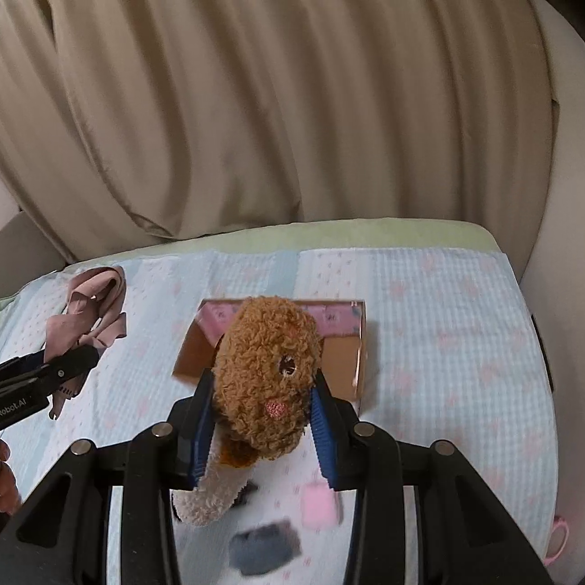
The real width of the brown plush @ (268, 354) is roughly 0.038 m.
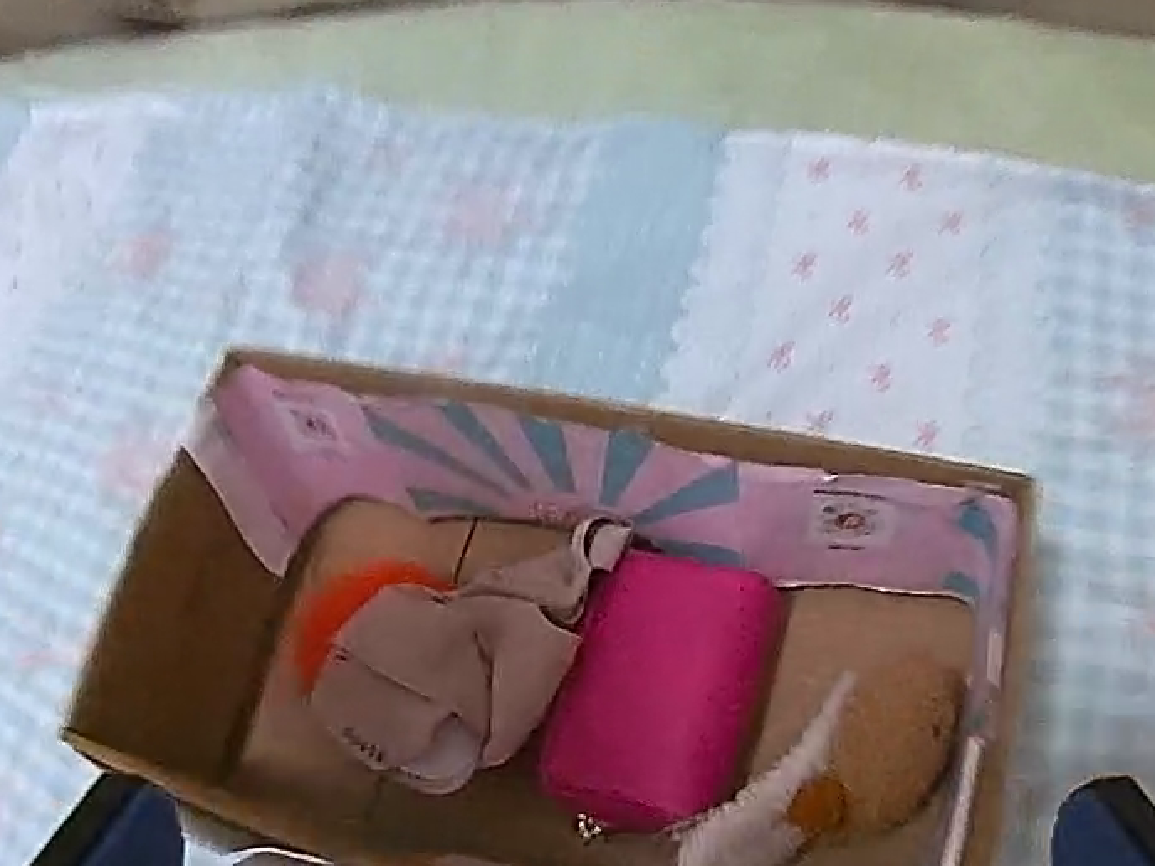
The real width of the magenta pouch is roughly 0.068 m.
